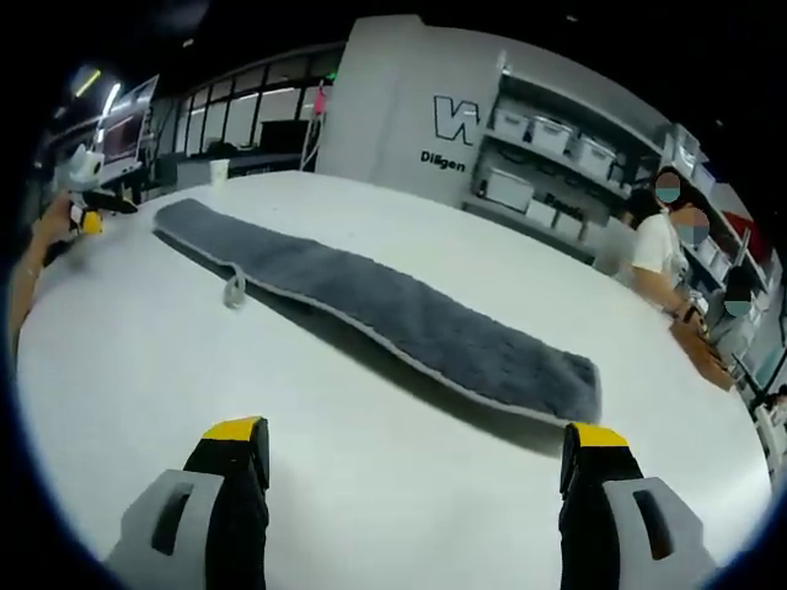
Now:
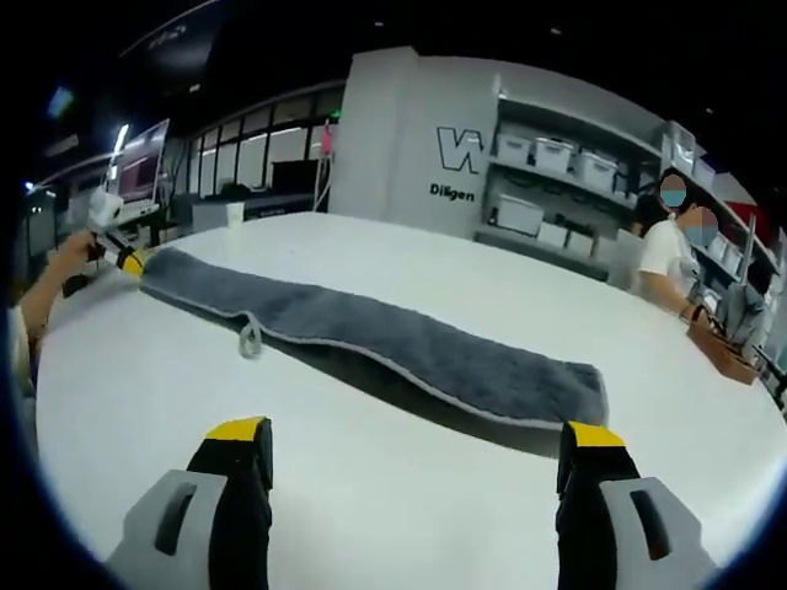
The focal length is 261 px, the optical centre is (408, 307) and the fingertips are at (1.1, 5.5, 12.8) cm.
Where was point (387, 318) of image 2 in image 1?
[381, 281]
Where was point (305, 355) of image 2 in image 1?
[288, 310]
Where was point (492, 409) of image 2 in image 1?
[479, 390]
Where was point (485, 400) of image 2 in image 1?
[472, 379]
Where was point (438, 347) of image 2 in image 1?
[429, 317]
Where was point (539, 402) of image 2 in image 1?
[531, 389]
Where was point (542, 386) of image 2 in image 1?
[537, 374]
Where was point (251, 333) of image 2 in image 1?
[236, 284]
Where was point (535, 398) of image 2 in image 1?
[527, 385]
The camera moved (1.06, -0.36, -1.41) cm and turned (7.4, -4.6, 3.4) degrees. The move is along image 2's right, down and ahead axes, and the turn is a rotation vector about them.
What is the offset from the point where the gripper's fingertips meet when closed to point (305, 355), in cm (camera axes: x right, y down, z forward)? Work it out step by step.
Same point in image 1: (288, 310)
Lens distortion: small
Corrected for the turn = (288, 310) rotated by (-7.4, 4.6, -3.4) degrees = (313, 350)
Shift in x = 313 - 305 = 8 px, too small to triangulate
Depth ~ 24.5 cm
Right of the camera ~ -10.4 cm
Down from the camera ~ 4.9 cm
From the fingertips = (right, down, depth) - fingertips = (-10.4, 4.9, 24.5) - (1.1, 5.5, 12.8) = (-11.5, -0.6, 11.7) cm
Between the fingers? no
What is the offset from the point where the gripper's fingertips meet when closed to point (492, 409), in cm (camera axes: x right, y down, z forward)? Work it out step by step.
Same point in image 1: (479, 390)
Lens distortion: too large to triangulate
Depth ~ 18.1 cm
Right of the camera ~ 6.4 cm
Down from the camera ~ 7.9 cm
From the fingertips = (right, down, depth) - fingertips = (6.4, 7.9, 18.1) - (1.1, 5.5, 12.8) = (5.3, 2.4, 5.3) cm
Between the fingers? no
